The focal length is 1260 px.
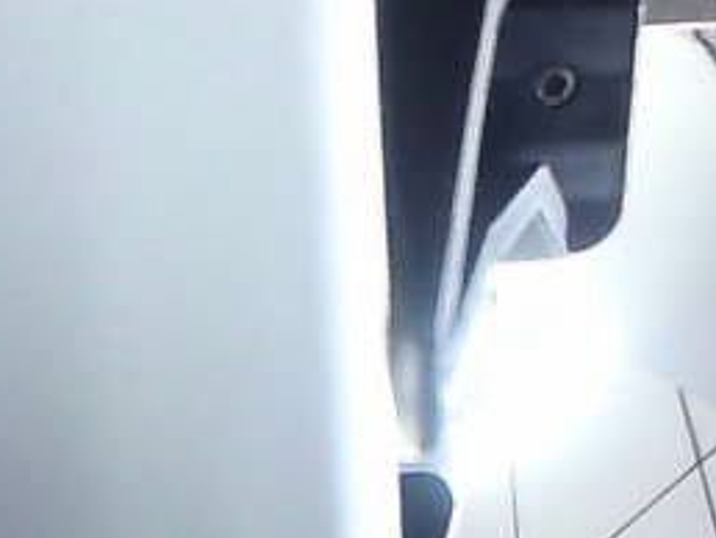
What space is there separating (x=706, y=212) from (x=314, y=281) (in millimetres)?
1651

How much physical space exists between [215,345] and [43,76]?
0.058ft

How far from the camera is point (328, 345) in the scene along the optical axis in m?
0.072

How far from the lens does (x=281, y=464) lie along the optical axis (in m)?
0.072

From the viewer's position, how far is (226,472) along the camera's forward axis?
72 mm

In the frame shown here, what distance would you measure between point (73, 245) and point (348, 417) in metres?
0.018

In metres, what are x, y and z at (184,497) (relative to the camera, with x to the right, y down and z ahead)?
(-0.010, 0.013, 0.072)

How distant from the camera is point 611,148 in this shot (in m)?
0.163

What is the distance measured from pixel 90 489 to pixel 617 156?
4.23 inches

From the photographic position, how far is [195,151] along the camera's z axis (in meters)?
0.069

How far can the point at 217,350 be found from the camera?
0.071m

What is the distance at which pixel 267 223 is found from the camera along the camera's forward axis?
0.070 meters

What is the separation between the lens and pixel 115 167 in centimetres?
6.9

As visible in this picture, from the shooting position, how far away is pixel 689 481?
2281mm

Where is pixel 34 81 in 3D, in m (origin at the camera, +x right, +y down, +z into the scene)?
(-0.018, -0.010, 0.068)

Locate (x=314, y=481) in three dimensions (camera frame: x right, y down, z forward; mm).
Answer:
(-2, 12, 73)
